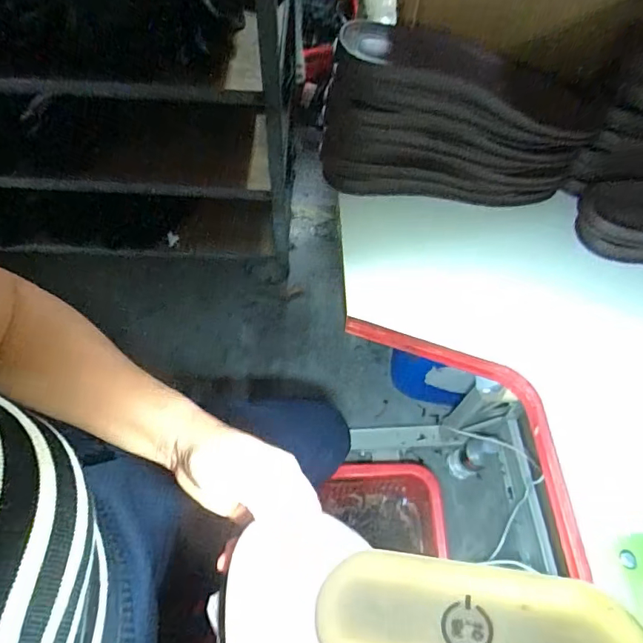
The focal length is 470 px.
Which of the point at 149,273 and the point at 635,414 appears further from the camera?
the point at 149,273

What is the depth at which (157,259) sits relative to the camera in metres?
1.23

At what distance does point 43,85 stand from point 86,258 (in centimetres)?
48.4

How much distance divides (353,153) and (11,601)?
0.47m

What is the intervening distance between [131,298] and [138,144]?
0.47 m

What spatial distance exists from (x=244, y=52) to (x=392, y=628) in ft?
3.08

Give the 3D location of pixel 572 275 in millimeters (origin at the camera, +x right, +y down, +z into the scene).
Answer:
(285, -52, 530)

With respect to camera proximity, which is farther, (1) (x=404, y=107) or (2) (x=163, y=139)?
(2) (x=163, y=139)

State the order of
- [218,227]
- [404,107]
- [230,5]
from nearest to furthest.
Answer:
[404,107], [230,5], [218,227]

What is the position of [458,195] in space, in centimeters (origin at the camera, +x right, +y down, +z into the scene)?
(16.0, -14.8, 54.8)

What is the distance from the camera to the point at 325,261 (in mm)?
1398

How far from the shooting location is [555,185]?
1.758ft

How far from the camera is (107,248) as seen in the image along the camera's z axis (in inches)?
47.52

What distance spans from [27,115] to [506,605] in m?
1.05

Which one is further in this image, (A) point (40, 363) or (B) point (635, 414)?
(B) point (635, 414)

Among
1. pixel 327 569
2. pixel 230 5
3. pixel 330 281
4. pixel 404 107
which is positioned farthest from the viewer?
pixel 330 281

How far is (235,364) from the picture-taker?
1290 millimetres

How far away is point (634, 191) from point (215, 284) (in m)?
0.99

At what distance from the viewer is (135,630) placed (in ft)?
1.21

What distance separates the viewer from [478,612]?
4.67 inches

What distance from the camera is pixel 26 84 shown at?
2.631ft

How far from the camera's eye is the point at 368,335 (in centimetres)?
49.7

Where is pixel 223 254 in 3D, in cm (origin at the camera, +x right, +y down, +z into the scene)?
(-26.1, -17.9, 124.6)
